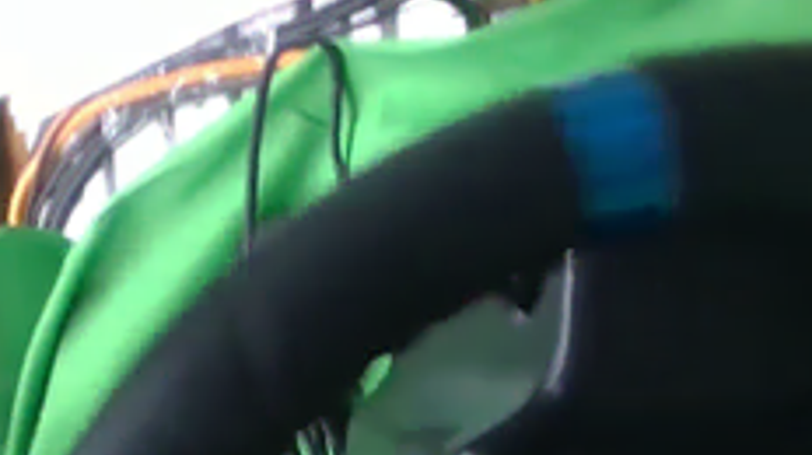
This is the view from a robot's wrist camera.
Would turning the camera left reduce the error in centring the blue strip?
no
Where would you grab the blue strip, its right or left side, to pull it out toward the nearest side edge of the image?
right
